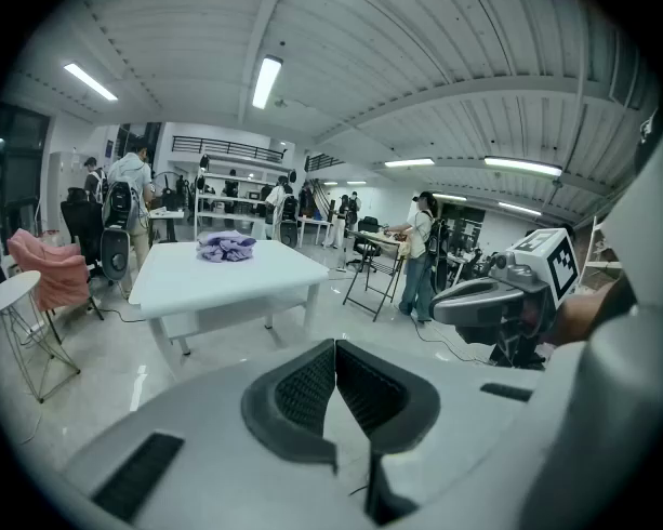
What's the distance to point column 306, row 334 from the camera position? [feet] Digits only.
3.1
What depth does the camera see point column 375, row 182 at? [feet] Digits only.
17.6
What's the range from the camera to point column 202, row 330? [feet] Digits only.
1.7
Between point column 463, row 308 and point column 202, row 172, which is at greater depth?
point column 202, row 172
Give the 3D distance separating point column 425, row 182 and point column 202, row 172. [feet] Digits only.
20.9
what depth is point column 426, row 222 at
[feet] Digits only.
5.6
